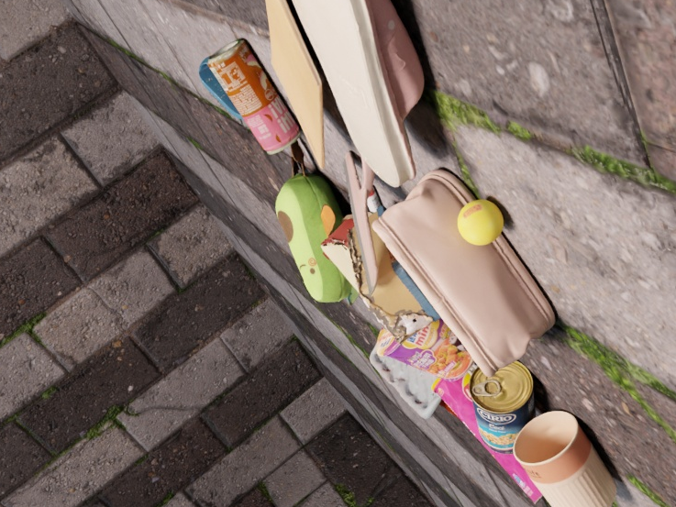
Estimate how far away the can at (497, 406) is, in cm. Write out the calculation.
Edge pixels: (510, 363), (510, 452)
True size across the line of sight ≈ 10.9 cm
Size in the image = 452 − 363 = 89 px
Focal length ≈ 840 px
Depth = focal length × true size ÷ size in the image = 840 × 10.9 ÷ 89 = 102.9 cm
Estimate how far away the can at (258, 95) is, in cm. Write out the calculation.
Edge pixels: (223, 47), (287, 148)
True size across the line of sight ≈ 15.8 cm
Size in the image = √((287 − 223)² + (148 − 47)²) = 120 px
Depth = focal length × true size ÷ size in the image = 840 × 15.8 ÷ 120 = 110.6 cm
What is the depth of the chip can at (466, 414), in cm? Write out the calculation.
Edge pixels: (456, 378), (532, 502)
True size across the line of sight ≈ 19.9 cm
Size in the image = √((532 − 456)² + (502 − 378)²) = 145 px
Depth = focal length × true size ÷ size in the image = 840 × 19.9 ÷ 145 = 115.3 cm
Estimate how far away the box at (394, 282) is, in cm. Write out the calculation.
Edge pixels: (344, 218), (427, 325)
True size across the line of sight ≈ 15.4 cm
Size in the image = √((427 − 344)² + (325 − 218)²) = 135 px
Depth = focal length × true size ÷ size in the image = 840 × 15.4 ÷ 135 = 95.8 cm
